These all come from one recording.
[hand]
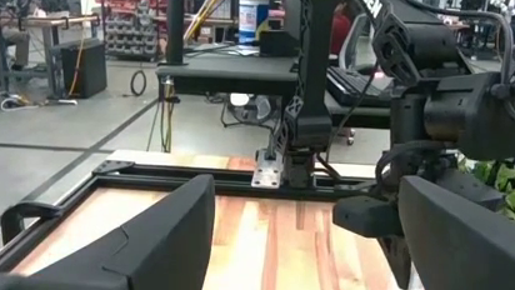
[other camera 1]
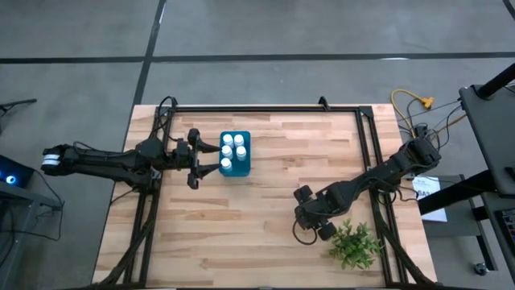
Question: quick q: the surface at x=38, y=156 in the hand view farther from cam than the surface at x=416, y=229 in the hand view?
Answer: Yes.

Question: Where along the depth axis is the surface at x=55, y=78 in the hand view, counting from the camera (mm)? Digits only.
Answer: 3775

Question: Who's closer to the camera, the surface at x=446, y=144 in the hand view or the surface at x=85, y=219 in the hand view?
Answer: surface at x=446, y=144 in the hand view

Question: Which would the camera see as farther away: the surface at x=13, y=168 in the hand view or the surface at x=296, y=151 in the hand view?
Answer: surface at x=13, y=168 in the hand view

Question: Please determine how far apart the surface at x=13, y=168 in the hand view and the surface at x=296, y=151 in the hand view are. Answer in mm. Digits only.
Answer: 2491

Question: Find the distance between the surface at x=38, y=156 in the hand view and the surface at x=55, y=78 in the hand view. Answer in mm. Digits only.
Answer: 1273

